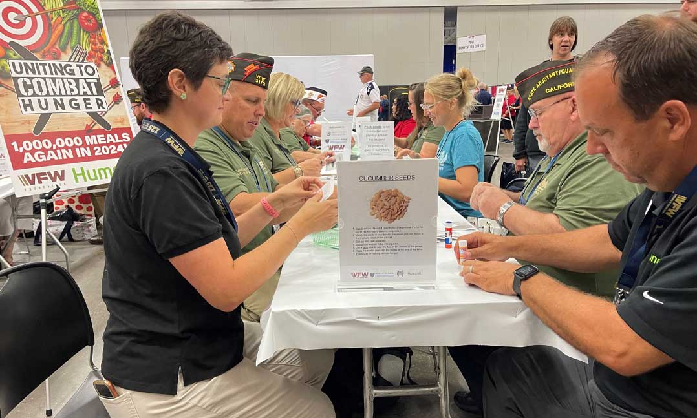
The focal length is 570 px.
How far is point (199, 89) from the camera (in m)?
1.320
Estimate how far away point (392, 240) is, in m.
1.352
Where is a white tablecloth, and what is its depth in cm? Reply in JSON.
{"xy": [393, 310], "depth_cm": 131.4}
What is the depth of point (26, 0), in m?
2.173
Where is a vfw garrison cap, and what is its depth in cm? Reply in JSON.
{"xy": [546, 81], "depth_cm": 170.5}
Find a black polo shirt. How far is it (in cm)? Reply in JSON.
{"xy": [152, 282], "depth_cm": 124.2}
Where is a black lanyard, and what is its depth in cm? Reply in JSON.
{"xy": [193, 163], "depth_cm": 130.2}
